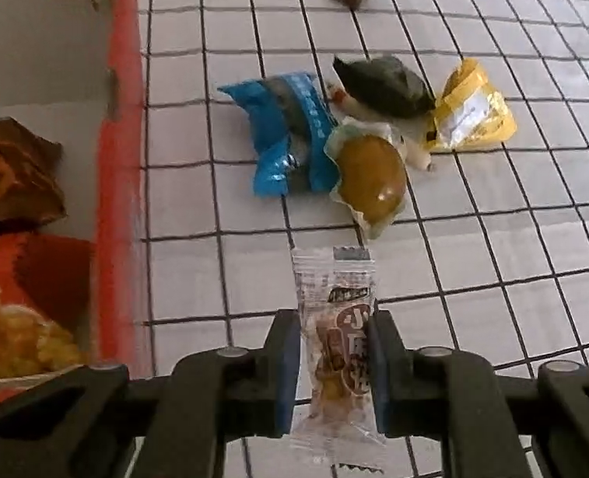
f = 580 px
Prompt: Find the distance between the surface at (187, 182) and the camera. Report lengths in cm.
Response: 30.9 cm.

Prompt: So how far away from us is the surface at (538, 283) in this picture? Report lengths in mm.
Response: 305 mm.

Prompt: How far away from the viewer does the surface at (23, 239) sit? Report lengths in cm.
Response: 21.4 cm from the camera.

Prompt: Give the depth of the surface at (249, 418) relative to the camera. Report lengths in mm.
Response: It's roughly 97 mm from the lens.

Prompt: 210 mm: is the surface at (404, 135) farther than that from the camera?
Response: Yes

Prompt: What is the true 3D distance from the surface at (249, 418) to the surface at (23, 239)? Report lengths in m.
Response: The distance is about 0.157 m.

